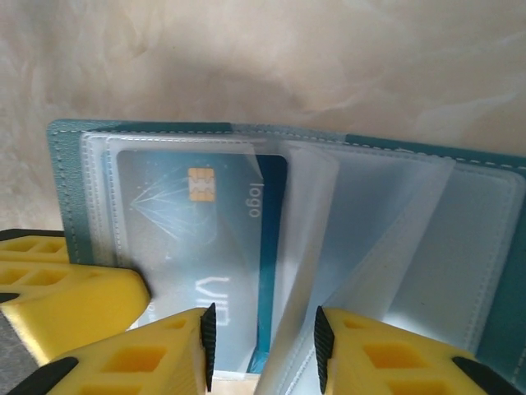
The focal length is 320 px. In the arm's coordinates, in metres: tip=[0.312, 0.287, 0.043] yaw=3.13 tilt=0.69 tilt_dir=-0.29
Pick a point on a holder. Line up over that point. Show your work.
Holder: at (485, 247)
Going straight down, the gripper lands at: (295, 298)
Gap right in the picture ≈ 0.048 m
Gap up in the picture ≈ 0.026 m
Picture right, in the arm's axes = (cos(yaw), sin(yaw)) = (cos(3.13), sin(3.13)) = (-1.000, 0.012)
Picture up, in the arm's axes = (-sin(yaw), cos(yaw)) = (-0.012, -1.000)
Move = gap right · picture right + gap up · picture up = 0.048 · (-1.000, 0.012) + 0.026 · (-0.012, -1.000) = (-0.048, -0.025) m
Target = tip + move = (0.312, 0.287) + (-0.048, -0.025) = (0.264, 0.262) m
Distance to move = √((-0.048)² + (-0.025)²) = 0.054 m
Lined up already (within 0.02 m)? 0.054 ≥ 0.02, so no
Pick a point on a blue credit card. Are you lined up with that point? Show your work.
Blue credit card: at (197, 222)
Going straight down, the gripper lands at: (295, 298)
Gap right in the picture ≈ -0.028 m
Gap up in the picture ≈ 0.025 m
Picture right, in the arm's axes = (cos(yaw), sin(yaw)) = (cos(3.13), sin(3.13)) = (-1.000, 0.012)
Picture up, in the arm's axes = (-sin(yaw), cos(yaw)) = (-0.012, -1.000)
Move = gap right · picture right + gap up · picture up = -0.028 · (-1.000, 0.012) + 0.025 · (-0.012, -1.000) = (0.028, -0.025) m
Target = tip + move = (0.312, 0.287) + (0.028, -0.025) = (0.340, 0.262) m
Distance to move = √(0.028² + (-0.025)²) = 0.038 m
Lined up (within 0.02 m)? 0.038 ≥ 0.02, so no
